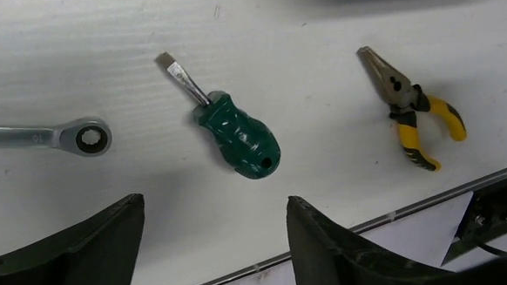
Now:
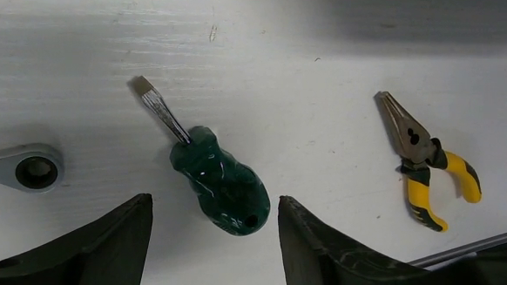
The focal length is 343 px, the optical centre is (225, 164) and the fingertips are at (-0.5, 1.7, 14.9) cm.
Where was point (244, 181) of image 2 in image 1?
[257, 130]
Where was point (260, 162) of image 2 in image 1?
[268, 117]
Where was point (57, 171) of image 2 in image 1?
[107, 137]
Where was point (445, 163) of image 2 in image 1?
[428, 106]
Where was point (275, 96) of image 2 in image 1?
[274, 59]
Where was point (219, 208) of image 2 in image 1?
[239, 156]
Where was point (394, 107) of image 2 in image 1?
[375, 59]
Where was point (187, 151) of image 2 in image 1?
[208, 109]
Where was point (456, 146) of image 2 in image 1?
[435, 89]
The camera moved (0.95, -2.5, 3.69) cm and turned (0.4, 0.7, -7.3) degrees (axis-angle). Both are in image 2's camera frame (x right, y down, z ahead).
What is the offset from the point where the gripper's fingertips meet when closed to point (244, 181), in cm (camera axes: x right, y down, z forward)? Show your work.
Same point in image 1: (257, 130)
Lens distortion: small
Corrected for the turn = (257, 130) rotated by (-0.4, -0.7, 7.3) degrees = (257, 137)
Shift in y = 137 - 181 = -44 px
Pixels from centre = 137 - 164 = -27 px
Depth = (focal length × move down - pixels from centre × move ahead) / shift = (343 × (-2.5) - (-27) × 3.69) / (-44) = (-857.5 - (-99.63)) / (-44) = -757.87 / (-44) = 17.2 cm
Right of the camera = (x - centre x) × depth / focal length = (244 - 225) × 17.2 / 343 = 1.0 cm
Down from the camera = (y - centre y) × depth / focal length = (181 - 164) × 17.2 / 343 = 0.9 cm
From the fingertips = (right, down, depth) - fingertips = (1.0, 0.9, 17.2) - (-0.5, 1.7, 14.9) = (1.5, -0.8, 2.3) cm
Between the fingers? no
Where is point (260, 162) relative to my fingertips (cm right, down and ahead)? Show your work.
Same point in image 1: (268, 117)
Lens distortion: small
Corrected for the turn = (268, 117) rotated by (-0.4, -0.7, 7.3) degrees = (269, 125)
Shift in y = 125 - 162 = -37 px
Pixels from centre = 125 - 164 = -39 px
Depth = (focal length × move down - pixels from centre × move ahead) / shift = (343 × (-2.5) - (-39) × 3.69) / (-37) = (-857.5 - (-143.91)) / (-37) = -713.59 / (-37) = 19.3 cm
Right of the camera = (x - centre x) × depth / focal length = (260 - 225) × 19.3 / 343 = 2.0 cm
Down from the camera = (y - centre y) × depth / focal length = (162 - 164) × 19.3 / 343 = -0.1 cm
From the fingertips = (right, down, depth) - fingertips = (2.0, -0.1, 19.3) - (-0.5, 1.7, 14.9) = (2.5, -1.8, 4.4) cm
Between the fingers? no
